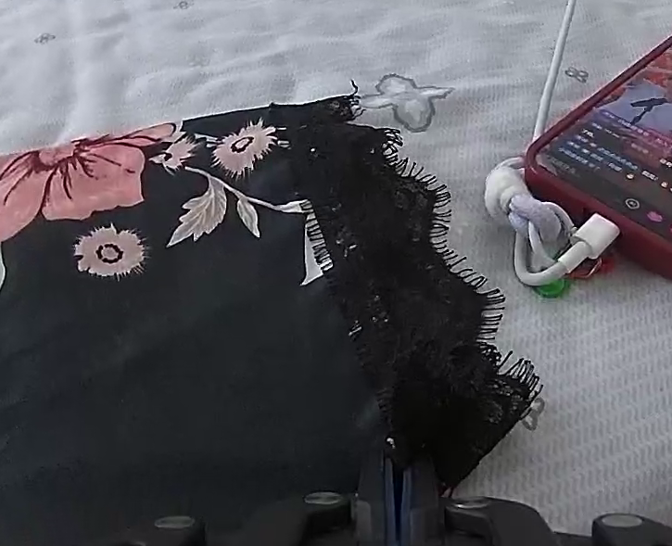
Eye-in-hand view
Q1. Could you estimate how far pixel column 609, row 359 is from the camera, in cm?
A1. Estimated at 19 cm.

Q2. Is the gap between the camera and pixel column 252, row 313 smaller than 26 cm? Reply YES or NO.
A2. YES

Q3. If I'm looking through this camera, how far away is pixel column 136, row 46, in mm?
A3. The camera is 349 mm from pixel column 136, row 46.

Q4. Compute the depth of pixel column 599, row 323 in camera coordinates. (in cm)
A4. Maybe 20 cm.

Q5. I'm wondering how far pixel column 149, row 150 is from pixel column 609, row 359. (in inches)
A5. About 7 in, straight-line.

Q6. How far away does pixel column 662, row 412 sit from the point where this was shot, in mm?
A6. 176 mm.

